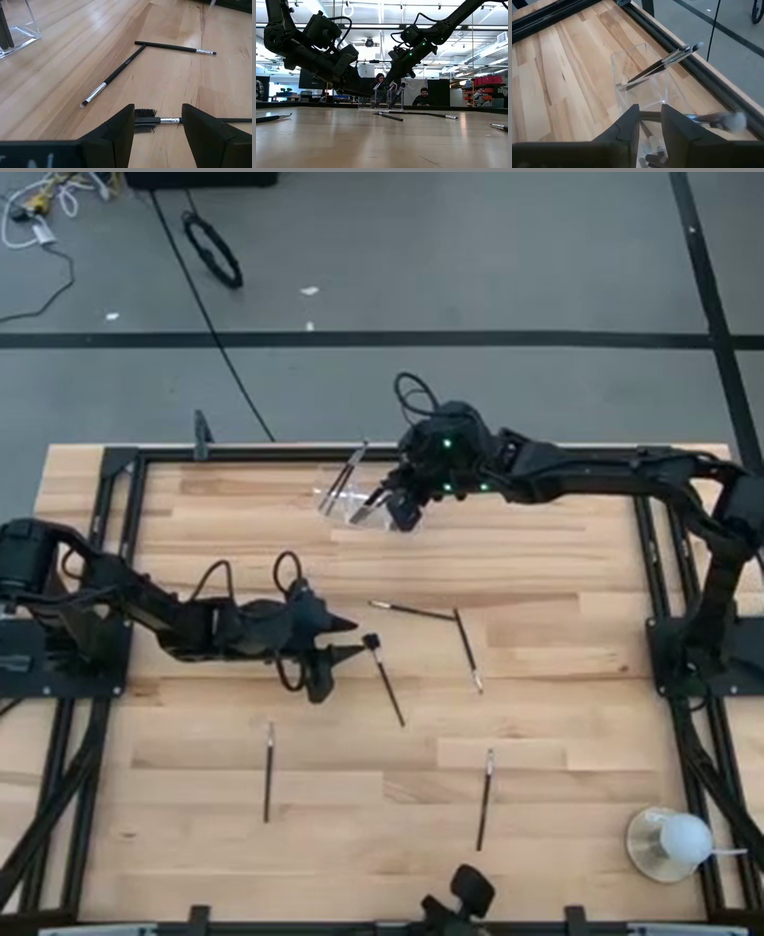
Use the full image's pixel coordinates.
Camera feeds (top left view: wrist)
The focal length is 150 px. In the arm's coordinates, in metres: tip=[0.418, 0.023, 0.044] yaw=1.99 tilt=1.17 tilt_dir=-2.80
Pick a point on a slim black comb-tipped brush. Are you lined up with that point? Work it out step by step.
Slim black comb-tipped brush: at (241, 120)
Where the gripper would land if it went straight down: (148, 143)
Offset right in the picture ≈ 0.108 m
Offset up in the picture ≈ 0.032 m
Picture right, in the arm's axes = (cos(yaw), sin(yaw)) = (cos(1.99), sin(1.99)) = (-0.407, 0.913)
Picture up, in the arm's axes = (-sin(yaw), cos(yaw)) = (-0.913, -0.407)
Move = offset right × picture right + offset up × picture up = 0.108 × (-0.407, 0.913) + 0.032 × (-0.913, -0.407) = (-0.073, 0.086) m
Goal = tip + move = (0.418, 0.023) + (-0.073, 0.086) = (0.345, 0.109) m
Length of the move = √((-0.073)² + 0.086²) = 0.113 m
Lined up (within 0.02 m)? 0.113 ≥ 0.02, so no
